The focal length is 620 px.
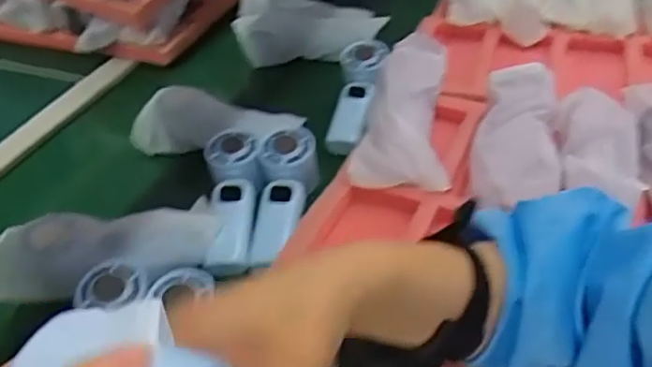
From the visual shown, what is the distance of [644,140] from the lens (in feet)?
1.803

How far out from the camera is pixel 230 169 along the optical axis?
597 mm

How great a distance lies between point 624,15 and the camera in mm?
760

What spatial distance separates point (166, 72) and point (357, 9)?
0.271 m

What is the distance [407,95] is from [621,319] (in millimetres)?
347

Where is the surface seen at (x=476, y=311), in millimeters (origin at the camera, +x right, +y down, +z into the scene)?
(87, 74, 363)

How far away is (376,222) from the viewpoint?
57.0 cm

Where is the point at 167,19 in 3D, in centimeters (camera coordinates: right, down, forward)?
(-21.2, -21.9, 83.1)

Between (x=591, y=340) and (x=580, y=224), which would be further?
(x=580, y=224)

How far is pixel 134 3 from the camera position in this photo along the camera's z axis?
784 mm

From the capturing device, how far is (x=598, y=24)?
0.753 metres

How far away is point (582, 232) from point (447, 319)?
10.4 cm

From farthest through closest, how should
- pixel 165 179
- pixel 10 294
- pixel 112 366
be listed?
pixel 165 179
pixel 10 294
pixel 112 366

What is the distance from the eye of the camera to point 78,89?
0.771 metres

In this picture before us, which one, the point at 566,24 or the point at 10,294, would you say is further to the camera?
the point at 566,24

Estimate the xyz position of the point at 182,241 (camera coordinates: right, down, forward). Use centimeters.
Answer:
(-12.8, 5.1, 55.3)

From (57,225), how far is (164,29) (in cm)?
38.7

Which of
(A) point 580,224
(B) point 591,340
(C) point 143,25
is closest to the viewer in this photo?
(B) point 591,340

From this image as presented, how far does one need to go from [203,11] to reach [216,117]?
25.9 cm

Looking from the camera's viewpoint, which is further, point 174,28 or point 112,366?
point 174,28

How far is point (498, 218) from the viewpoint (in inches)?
15.38

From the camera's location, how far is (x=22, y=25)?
884 mm

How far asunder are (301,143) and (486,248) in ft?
0.883
